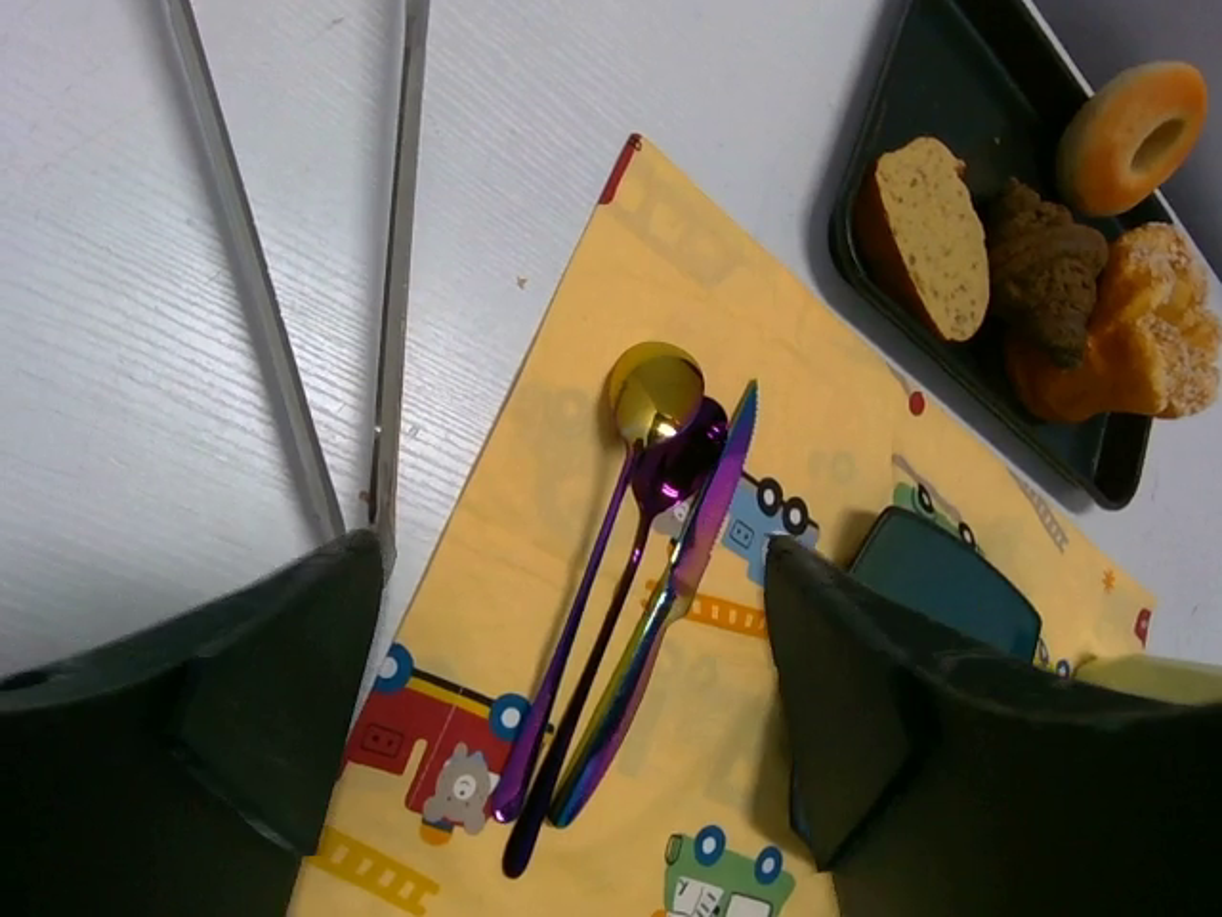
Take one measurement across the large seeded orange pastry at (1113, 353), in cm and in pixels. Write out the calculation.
Real size ≈ 9.5 cm
Edges: (1110, 252), (1116, 411)
Size in pixels = √((1116 − 1110)² + (411 − 252)²) = 159 px
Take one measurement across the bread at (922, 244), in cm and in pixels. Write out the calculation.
Real size ≈ 10.5 cm
Edges: (894, 152), (952, 340)
Size in pixels = √((952 − 894)² + (340 − 152)²) = 197 px
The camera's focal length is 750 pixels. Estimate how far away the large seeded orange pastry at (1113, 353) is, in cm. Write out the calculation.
Depth = focal length × real size / size in pixels = 750 × 9.5 / 159 = 44.8 cm
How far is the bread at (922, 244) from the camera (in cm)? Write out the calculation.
Depth = focal length × real size / size in pixels = 750 × 10.5 / 197 = 40.0 cm
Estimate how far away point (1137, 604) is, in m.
0.573
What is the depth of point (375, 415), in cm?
26.7
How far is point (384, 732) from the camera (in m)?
0.268
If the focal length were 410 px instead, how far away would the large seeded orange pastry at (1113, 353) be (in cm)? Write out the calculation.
Depth = focal length × real size / size in pixels = 410 × 9.5 / 159 = 24.5 cm
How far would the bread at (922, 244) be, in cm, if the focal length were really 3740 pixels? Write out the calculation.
Depth = focal length × real size / size in pixels = 3740 × 10.5 / 197 = 199.3 cm
